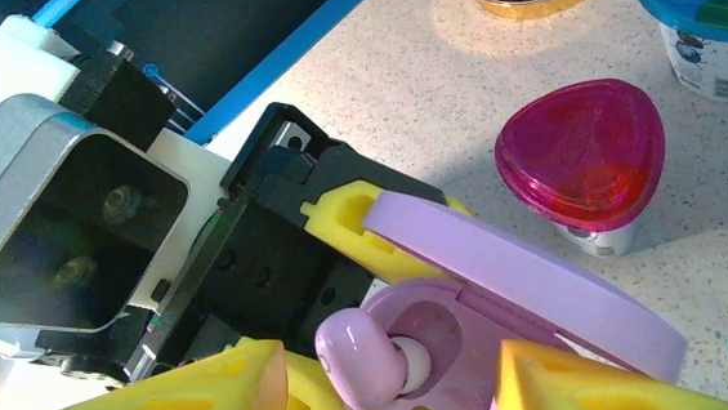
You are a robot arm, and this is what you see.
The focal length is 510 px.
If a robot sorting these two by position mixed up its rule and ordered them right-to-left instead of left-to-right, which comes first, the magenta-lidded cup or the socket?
The magenta-lidded cup.
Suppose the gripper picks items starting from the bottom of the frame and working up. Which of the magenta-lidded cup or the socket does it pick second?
The magenta-lidded cup.
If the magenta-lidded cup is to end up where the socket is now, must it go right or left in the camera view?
Left.
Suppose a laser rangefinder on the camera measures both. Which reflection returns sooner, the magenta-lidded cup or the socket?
The socket.
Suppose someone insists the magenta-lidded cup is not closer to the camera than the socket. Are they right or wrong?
Right.
